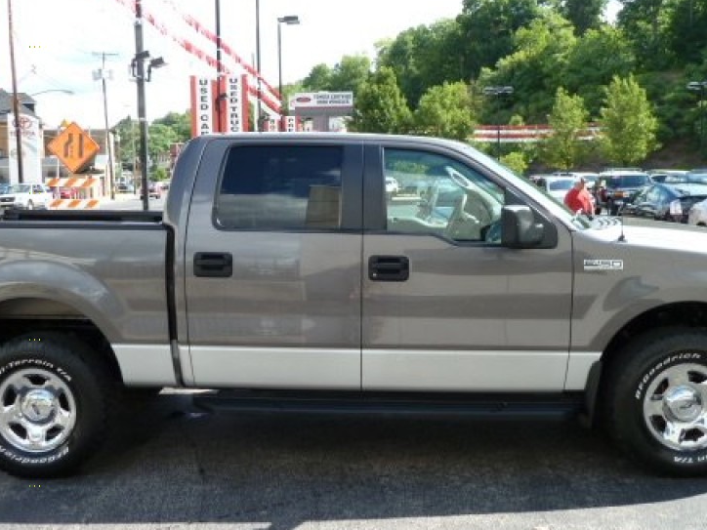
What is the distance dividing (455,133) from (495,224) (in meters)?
55.5

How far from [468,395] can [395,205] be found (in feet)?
3.72

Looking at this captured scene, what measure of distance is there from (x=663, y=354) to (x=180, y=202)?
2.78m

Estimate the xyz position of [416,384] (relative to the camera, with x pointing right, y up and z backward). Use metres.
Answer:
(0.34, -0.65, -4.36)

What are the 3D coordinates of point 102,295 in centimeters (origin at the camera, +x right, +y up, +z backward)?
(-139, -17, -434)

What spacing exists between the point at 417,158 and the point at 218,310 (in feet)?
4.63

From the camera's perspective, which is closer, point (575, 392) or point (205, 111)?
point (575, 392)

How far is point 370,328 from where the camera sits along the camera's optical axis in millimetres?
4296

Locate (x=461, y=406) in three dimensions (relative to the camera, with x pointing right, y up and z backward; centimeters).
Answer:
(59, -77, -437)

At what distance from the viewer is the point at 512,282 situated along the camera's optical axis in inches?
168

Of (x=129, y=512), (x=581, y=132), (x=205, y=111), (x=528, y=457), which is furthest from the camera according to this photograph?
(x=581, y=132)

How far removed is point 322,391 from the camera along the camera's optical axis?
4.47 metres

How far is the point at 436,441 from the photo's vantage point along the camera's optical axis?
5.15 m

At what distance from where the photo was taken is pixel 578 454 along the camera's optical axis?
16.1ft

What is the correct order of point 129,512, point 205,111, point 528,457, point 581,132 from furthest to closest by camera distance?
1. point 581,132
2. point 205,111
3. point 528,457
4. point 129,512

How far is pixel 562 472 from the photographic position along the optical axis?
181 inches

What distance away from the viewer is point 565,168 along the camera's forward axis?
212 feet

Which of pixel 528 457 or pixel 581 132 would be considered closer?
pixel 528 457

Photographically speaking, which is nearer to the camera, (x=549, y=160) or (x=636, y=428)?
(x=636, y=428)

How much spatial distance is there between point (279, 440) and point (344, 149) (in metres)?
1.99

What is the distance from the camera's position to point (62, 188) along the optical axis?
1693 centimetres

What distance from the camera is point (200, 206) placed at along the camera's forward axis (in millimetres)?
4387

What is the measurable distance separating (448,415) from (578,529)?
33.3 inches
